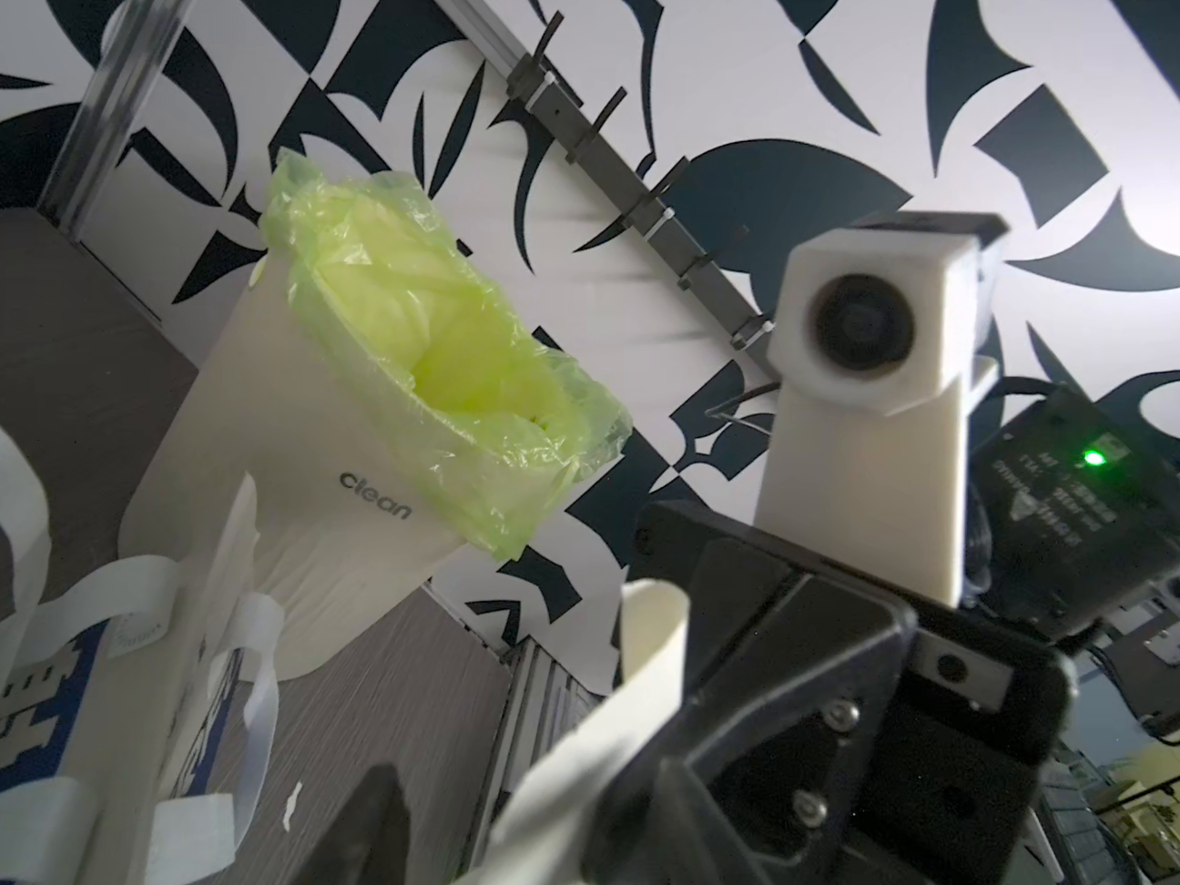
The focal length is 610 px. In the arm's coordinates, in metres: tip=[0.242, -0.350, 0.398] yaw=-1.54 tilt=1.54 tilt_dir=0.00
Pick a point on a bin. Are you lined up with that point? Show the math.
Bin: at (307, 533)
Where the gripper would land if lowered straight down: (517, 798)
Gap right in the image ≈ -0.007 m
Gap up in the image ≈ 0.261 m
Image right, in the arm's axes = (cos(yaw), sin(yaw)) = (cos(-1.54), sin(-1.54)) = (0.031, -1.000)
Image up, in the arm's axes = (-sin(yaw), cos(yaw)) = (1.000, 0.031)
Move = gap right · image right + gap up · image up = -0.007 · (0.031, -1.000) + 0.261 · (1.000, 0.031) = (0.261, 0.015) m
Target = tip + move = (0.242, -0.350) + (0.261, 0.015) = (0.503, -0.335) m
Distance to move = √(0.261² + 0.015²) = 0.261 m
Lined up (within 0.02 m)? 0.261 ≥ 0.02, so no
